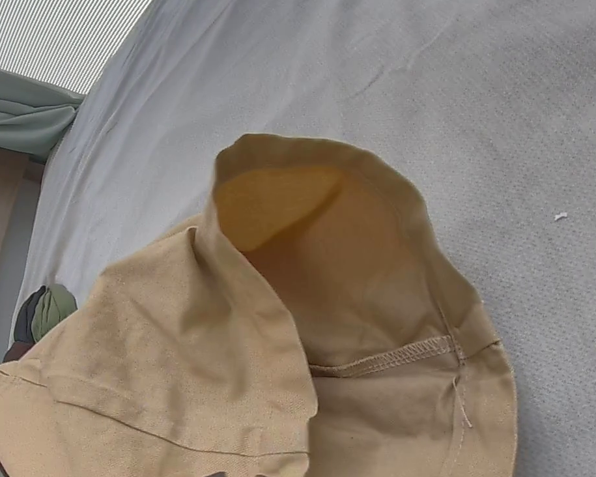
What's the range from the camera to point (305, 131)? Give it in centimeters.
approx. 21.1 centimeters
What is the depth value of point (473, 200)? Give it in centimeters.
approx. 13.4 centimeters
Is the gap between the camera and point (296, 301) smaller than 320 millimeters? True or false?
true
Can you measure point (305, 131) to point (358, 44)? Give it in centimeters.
approx. 6.7 centimeters
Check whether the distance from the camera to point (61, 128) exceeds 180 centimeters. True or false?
false
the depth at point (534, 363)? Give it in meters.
approx. 0.101 meters
